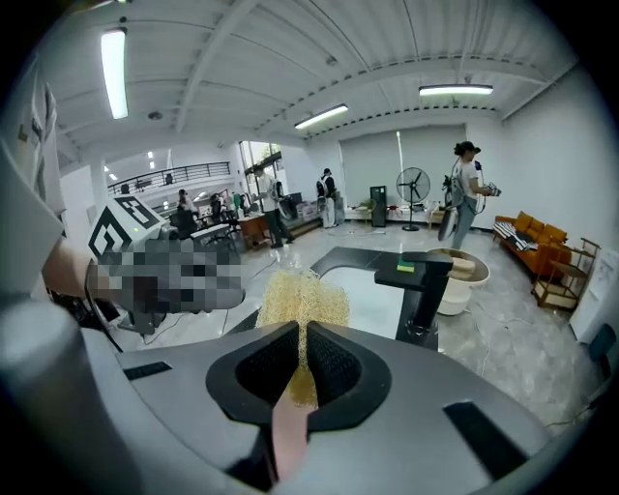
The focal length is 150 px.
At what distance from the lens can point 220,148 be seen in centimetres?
396.5

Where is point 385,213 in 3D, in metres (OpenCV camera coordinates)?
(1.959, -0.921, 3.409)

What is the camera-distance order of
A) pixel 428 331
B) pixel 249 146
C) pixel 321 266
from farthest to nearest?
1. pixel 249 146
2. pixel 321 266
3. pixel 428 331

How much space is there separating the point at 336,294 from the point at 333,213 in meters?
4.21

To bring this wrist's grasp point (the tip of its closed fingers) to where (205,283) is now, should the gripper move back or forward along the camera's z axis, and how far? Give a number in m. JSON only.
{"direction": "forward", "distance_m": 0.034}

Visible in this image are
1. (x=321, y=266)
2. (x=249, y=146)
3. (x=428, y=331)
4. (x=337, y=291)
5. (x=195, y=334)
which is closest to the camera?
(x=337, y=291)

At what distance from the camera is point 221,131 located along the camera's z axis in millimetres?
2294

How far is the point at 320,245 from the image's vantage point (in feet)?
9.97

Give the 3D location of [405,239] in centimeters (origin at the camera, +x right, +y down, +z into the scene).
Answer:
(198.6, -20.8, 266.0)

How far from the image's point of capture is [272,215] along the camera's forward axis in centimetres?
286.1

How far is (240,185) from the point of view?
4.82 m

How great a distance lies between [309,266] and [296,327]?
217.3 cm

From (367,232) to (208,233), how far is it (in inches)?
133.21

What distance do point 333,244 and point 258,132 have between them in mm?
3166

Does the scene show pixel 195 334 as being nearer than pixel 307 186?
Yes

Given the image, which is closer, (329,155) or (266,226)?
(266,226)

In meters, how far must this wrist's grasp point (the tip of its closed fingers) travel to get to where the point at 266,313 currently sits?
0.03

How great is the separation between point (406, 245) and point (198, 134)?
14.752 feet

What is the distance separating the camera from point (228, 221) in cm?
331.6

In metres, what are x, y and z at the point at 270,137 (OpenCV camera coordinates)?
(-0.958, -2.845, 3.142)

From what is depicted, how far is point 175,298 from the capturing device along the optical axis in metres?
0.12

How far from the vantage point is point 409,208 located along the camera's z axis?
11.027 feet

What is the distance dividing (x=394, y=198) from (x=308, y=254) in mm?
2936

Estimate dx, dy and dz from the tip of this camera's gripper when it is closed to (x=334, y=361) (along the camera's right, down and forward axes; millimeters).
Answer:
(22, 12, -34)

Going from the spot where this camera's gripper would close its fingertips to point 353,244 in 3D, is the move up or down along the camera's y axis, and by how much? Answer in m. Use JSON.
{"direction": "up", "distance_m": 0.159}

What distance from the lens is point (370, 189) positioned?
132.52 inches

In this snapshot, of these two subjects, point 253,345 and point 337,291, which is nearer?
point 253,345
